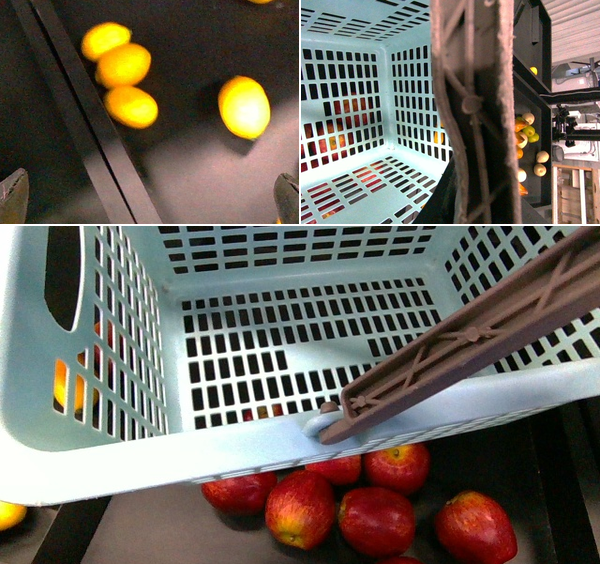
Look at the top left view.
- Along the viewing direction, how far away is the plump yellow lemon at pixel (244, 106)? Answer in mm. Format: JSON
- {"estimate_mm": 388}
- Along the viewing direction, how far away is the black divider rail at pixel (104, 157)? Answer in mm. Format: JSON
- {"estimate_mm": 393}
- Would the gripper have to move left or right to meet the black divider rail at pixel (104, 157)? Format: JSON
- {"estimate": "left"}
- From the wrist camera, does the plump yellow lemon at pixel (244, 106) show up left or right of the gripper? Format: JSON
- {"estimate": "right"}
